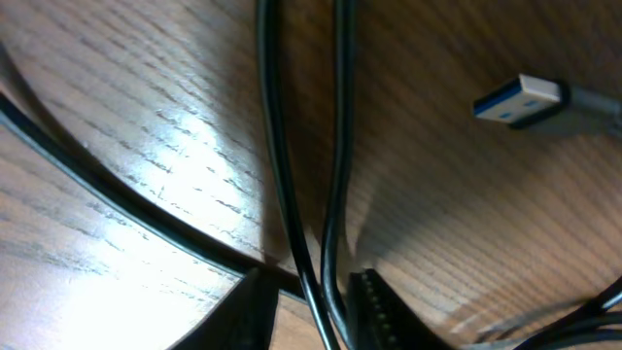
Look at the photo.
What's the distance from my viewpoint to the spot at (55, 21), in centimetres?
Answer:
6.4 centimetres.
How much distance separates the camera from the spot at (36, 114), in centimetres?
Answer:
7.3 centimetres.
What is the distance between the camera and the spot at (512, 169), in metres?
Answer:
0.089 metres.
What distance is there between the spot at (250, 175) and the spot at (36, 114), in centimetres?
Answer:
5.1 centimetres.
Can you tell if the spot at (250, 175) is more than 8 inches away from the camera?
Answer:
Nope.
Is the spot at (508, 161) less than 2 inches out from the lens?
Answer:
Nope.
